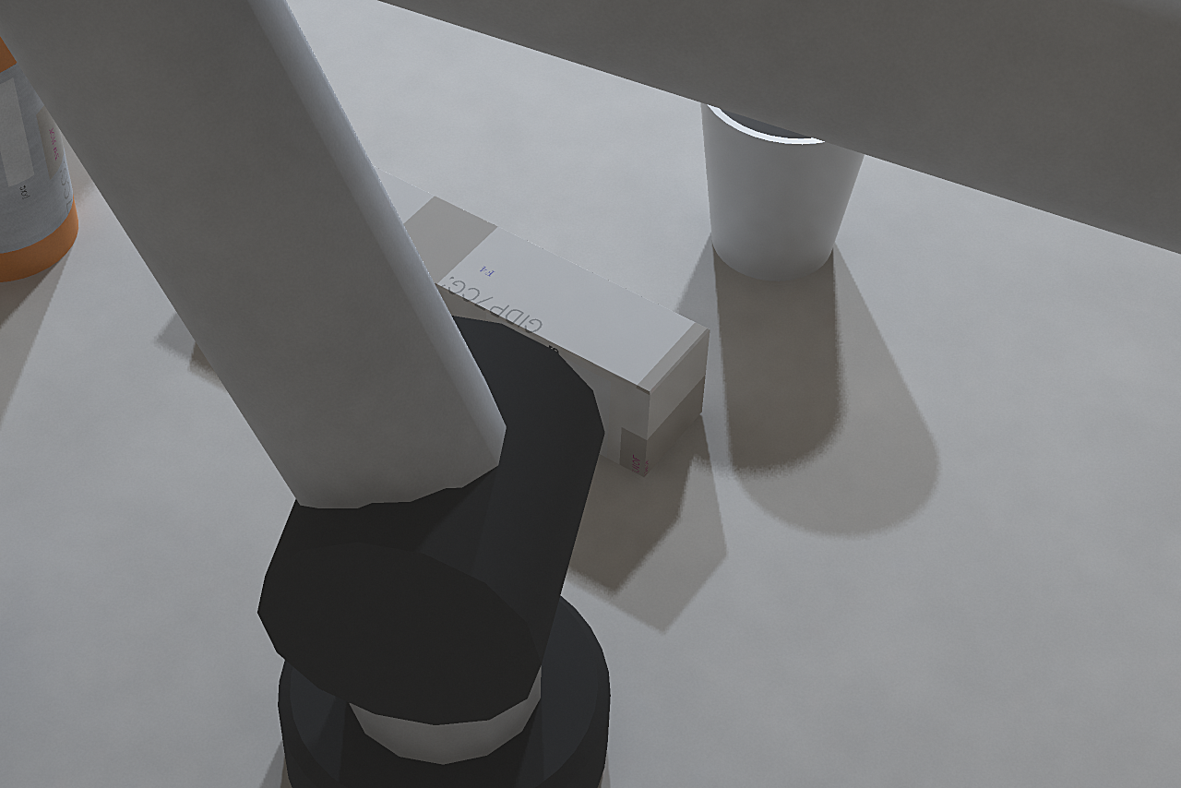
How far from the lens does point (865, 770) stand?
66.6cm

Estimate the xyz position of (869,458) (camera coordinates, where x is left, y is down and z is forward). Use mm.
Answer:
(-101, 23, 757)

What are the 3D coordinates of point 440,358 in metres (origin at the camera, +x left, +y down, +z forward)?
(0.038, -0.009, 0.530)

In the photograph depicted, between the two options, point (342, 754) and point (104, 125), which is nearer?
point (104, 125)

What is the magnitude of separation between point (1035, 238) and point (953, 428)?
0.114 meters

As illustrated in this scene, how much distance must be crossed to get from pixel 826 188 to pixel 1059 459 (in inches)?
5.17

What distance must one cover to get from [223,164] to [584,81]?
1.465 ft

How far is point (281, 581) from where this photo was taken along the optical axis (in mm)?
550

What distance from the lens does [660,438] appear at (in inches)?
29.25

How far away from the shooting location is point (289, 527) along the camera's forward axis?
0.557m

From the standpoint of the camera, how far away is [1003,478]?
0.752 metres

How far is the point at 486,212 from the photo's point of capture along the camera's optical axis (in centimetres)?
84.1

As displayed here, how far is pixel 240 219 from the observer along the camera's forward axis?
47.8 centimetres

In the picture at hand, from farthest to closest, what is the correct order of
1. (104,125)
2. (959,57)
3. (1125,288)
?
(1125,288) → (104,125) → (959,57)

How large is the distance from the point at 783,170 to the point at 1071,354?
134 millimetres

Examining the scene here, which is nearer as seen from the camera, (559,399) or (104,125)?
(104,125)

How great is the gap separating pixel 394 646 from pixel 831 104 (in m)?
0.213

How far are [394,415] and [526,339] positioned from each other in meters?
0.072

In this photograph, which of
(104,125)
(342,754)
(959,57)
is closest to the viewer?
(959,57)

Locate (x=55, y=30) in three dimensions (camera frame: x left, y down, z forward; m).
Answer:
(0.114, -0.077, 0.444)

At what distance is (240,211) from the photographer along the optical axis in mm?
477

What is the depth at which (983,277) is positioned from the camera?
32.42 inches

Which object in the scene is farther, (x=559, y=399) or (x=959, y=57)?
(x=559, y=399)
